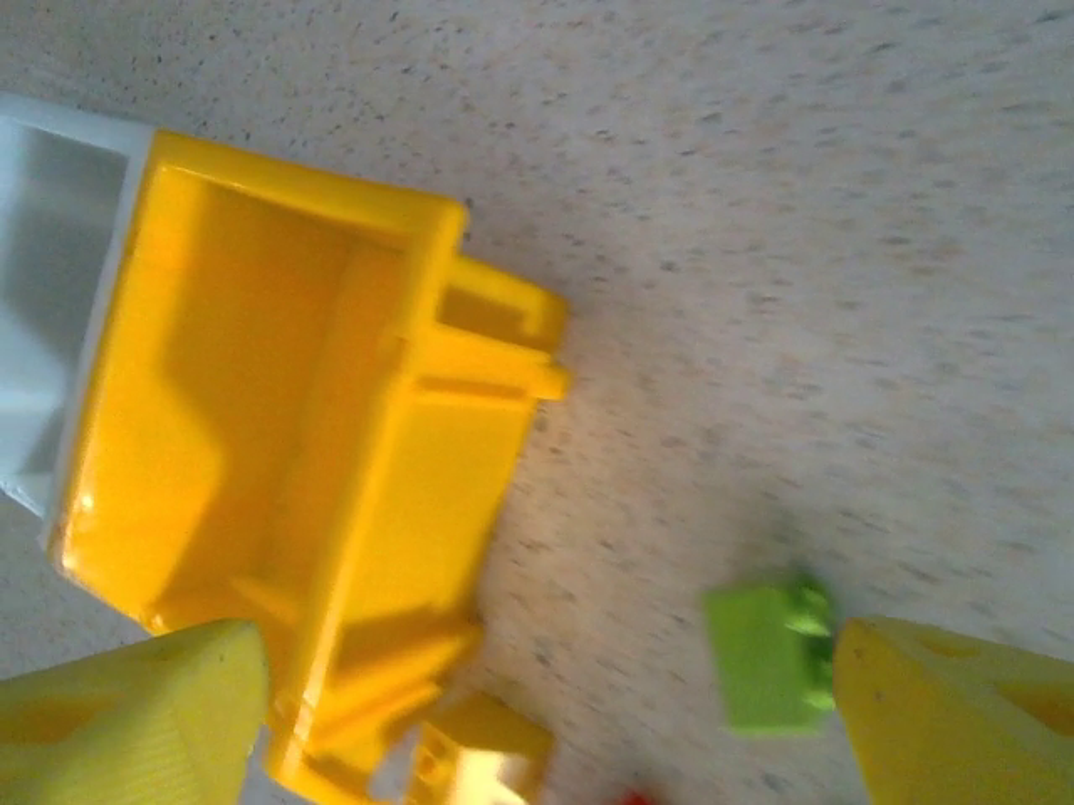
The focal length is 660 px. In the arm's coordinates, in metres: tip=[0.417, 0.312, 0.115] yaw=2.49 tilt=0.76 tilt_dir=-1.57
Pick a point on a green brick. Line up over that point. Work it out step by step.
Green brick: at (771, 656)
Going straight down, the gripper lands at: (731, 574)
Offset right in the image ≈ 0.015 m
Offset up in the image ≈ -0.013 m
Image right, in the arm's axes = (cos(yaw), sin(yaw)) = (cos(2.49), sin(2.49)) = (-0.795, 0.606)
Image up, in the arm's axes = (-sin(yaw), cos(yaw)) = (-0.606, -0.795)
Move = offset right * image right + offset up * image up = 0.015 * (-0.795, 0.606) + (-0.013) * (-0.606, -0.795) = (-0.004, 0.019) m
Goal = tip + move = (0.417, 0.312) + (-0.004, 0.019) = (0.413, 0.331) m
Length of the move = sqrt((-0.004)^2 + 0.019^2) = 0.019 m
Lined up before moving (within 0.02 m)? 0.019 < 0.02, so yes
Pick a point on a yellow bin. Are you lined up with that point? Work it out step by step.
Yellow bin: at (304, 183)
Going straight down, the gripper lands at: (731, 574)
Offset right in the image ≈ -0.079 m
Offset up in the image ≈ 0.098 m
Image right, in the arm's axes = (cos(yaw), sin(yaw)) = (cos(2.49), sin(2.49)) = (-0.795, 0.606)
Image up, in the arm's axes = (-sin(yaw), cos(yaw)) = (-0.606, -0.795)
Move = offset right * image right + offset up * image up = -0.079 * (-0.795, 0.606) + 0.098 * (-0.606, -0.795) = (0.003, -0.126) m
Goal = tip + move = (0.417, 0.312) + (0.003, -0.126) = (0.420, 0.186) m
Length of the move = sqrt(0.003^2 + (-0.126)^2) = 0.126 m
Lined up (within 0.02 m)? 0.126 >= 0.02, so no
